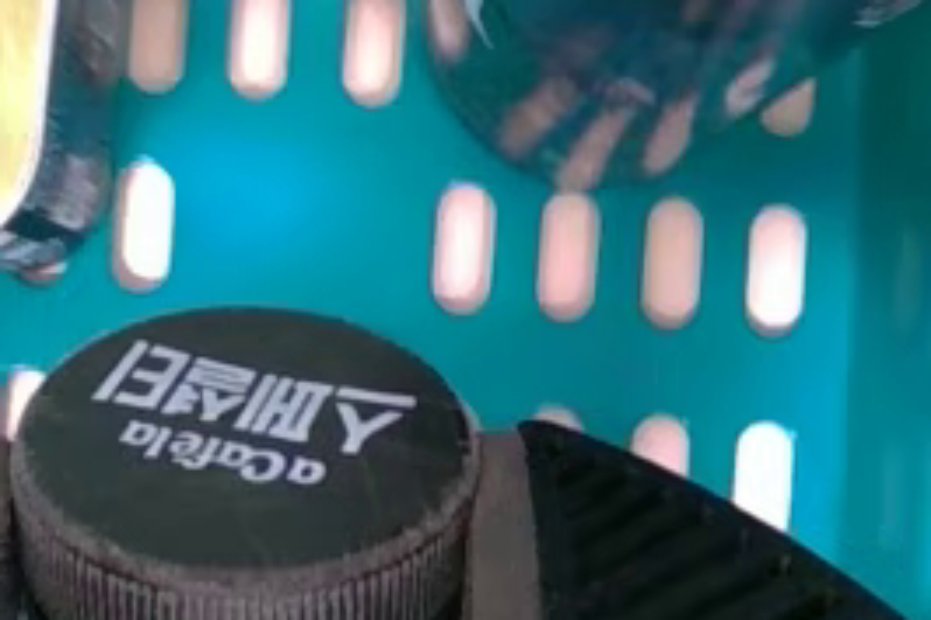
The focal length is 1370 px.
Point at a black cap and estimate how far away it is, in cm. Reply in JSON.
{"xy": [246, 481], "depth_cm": 10.8}
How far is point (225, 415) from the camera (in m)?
0.115
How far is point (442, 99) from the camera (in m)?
0.238
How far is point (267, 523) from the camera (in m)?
0.104
